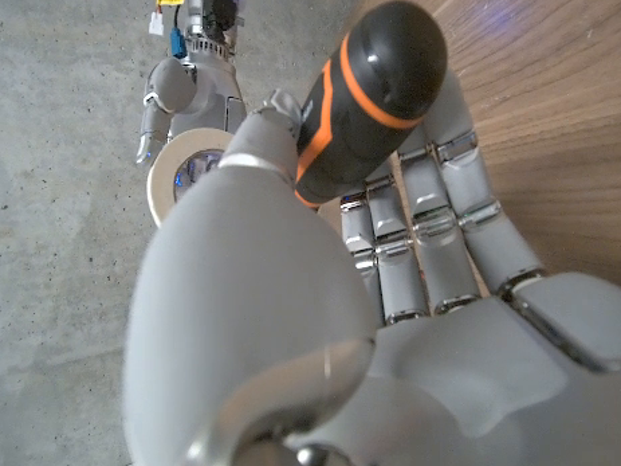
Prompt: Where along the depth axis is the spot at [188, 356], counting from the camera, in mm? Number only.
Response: 43

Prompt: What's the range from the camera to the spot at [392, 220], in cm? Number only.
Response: 11.9

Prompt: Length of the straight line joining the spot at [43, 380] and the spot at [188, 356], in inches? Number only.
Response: 40.7

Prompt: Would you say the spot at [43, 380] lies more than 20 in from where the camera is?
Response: Yep

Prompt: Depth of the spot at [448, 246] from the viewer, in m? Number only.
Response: 0.099

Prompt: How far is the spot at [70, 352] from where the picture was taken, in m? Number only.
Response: 0.800

